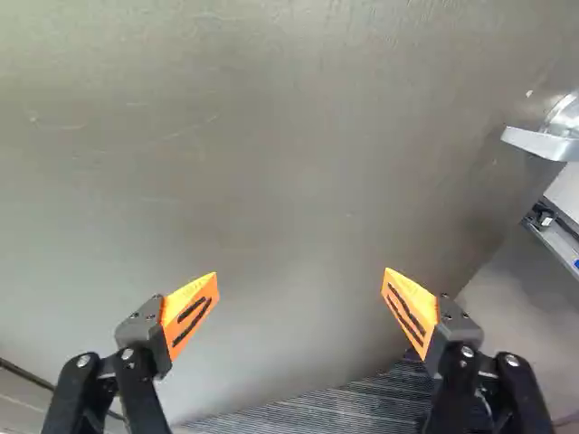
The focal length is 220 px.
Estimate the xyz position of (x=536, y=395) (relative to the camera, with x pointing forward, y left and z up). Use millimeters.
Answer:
(82, -97, -68)

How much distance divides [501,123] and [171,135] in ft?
1.085

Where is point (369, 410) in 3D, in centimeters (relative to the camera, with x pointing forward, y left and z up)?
(82.1, -27.8, -70.1)

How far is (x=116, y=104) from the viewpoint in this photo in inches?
6.03

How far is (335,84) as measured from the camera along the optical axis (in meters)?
0.175

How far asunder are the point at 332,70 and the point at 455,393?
21.0 cm

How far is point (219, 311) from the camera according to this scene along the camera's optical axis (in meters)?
0.355

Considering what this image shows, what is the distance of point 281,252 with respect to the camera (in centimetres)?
29.5

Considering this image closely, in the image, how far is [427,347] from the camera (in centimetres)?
11.9

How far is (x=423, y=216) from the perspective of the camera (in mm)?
306

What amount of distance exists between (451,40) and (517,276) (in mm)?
1020

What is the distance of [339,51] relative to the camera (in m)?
0.161

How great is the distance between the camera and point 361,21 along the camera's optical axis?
0.152 m

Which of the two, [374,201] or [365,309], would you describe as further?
[365,309]

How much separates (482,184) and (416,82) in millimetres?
191

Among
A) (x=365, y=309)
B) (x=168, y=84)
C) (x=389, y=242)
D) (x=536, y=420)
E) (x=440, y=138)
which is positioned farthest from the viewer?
(x=365, y=309)

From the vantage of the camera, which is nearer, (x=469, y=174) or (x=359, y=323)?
(x=469, y=174)

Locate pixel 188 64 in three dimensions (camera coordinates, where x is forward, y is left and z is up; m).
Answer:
(0.148, 0.075, 0.113)

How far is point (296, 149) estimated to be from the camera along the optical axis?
0.205m

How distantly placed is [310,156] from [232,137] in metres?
0.074

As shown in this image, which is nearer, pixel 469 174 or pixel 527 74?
pixel 527 74

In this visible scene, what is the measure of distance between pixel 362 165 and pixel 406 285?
0.133 m

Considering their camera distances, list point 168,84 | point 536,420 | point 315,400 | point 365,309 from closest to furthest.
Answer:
point 536,420, point 168,84, point 365,309, point 315,400
